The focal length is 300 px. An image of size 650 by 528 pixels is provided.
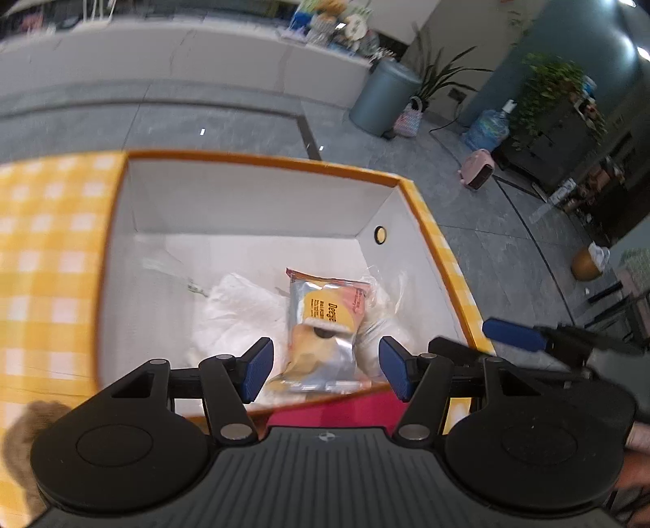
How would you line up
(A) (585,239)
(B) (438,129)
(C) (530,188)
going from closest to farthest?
(B) (438,129) → (C) (530,188) → (A) (585,239)

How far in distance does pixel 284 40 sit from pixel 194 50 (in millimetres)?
442

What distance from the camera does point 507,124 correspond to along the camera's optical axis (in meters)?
1.884

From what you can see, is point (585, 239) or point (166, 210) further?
point (585, 239)

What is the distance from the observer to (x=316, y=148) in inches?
49.21

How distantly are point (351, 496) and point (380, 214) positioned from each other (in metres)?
0.355

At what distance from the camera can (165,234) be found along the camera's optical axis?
0.303m

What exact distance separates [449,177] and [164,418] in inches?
72.05

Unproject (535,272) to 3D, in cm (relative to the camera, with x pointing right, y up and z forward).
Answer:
(125.8, -0.4, 152.4)

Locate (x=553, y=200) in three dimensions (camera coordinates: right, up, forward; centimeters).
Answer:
(255.7, 80.7, 266.4)

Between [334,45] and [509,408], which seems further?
[334,45]

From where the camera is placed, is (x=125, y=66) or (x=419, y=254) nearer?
(x=419, y=254)

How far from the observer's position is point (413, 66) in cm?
161.1

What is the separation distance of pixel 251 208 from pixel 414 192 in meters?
0.186

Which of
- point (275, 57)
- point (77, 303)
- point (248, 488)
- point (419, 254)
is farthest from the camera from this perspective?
point (275, 57)

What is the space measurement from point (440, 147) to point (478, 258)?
961mm

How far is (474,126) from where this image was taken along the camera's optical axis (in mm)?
2030

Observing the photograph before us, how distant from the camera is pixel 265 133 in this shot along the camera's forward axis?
1.182 meters

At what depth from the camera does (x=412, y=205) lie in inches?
12.81

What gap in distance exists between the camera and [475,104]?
1.951m

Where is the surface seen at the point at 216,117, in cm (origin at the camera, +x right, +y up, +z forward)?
(-47.9, 66.6, 112.2)

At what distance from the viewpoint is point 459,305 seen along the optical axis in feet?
0.867

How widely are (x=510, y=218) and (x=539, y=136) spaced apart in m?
0.999
